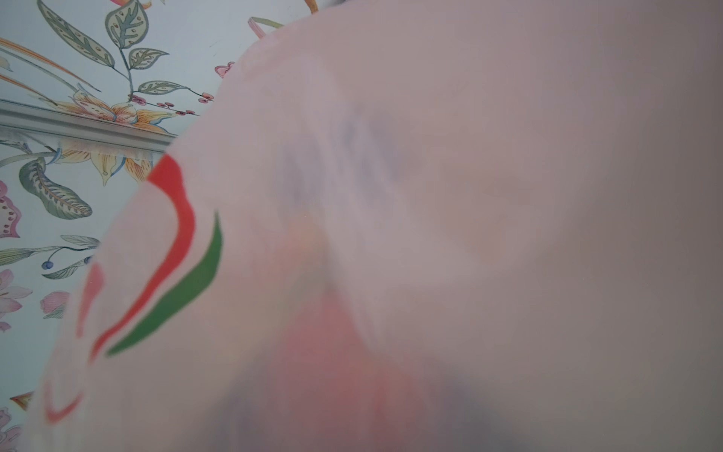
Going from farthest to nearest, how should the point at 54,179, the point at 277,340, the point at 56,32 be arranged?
the point at 54,179 > the point at 56,32 > the point at 277,340

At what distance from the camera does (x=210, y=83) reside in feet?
1.283

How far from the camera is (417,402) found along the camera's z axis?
0.086 meters

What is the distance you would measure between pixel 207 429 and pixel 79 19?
16.17 inches

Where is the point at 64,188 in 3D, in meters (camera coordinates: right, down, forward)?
(-0.497, -0.040, 0.436)

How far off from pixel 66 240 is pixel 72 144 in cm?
15.9

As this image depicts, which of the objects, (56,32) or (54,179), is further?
(54,179)

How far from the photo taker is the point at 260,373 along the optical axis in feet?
0.335

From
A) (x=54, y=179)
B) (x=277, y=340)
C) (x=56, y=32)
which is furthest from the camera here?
(x=54, y=179)

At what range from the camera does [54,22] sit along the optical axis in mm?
276

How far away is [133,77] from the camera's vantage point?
1.202ft

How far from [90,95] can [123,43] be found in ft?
0.495

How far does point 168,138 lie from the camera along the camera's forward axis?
53.1cm

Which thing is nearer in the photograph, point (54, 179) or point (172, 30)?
point (172, 30)

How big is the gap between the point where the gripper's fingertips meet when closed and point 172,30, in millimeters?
387

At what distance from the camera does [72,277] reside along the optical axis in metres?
0.432

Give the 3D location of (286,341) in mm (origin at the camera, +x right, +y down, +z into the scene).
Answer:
(-27, 49, 103)

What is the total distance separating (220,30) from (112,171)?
376 mm

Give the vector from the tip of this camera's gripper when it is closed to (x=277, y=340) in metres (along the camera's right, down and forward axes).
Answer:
(-0.030, -0.001, 0.010)

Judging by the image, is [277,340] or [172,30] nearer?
[277,340]

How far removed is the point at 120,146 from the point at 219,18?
0.370m

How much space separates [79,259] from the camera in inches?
17.36

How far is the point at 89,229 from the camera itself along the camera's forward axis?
17.89 inches

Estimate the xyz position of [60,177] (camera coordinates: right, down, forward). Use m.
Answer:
(-0.501, -0.058, 0.434)

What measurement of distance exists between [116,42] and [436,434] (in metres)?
0.468
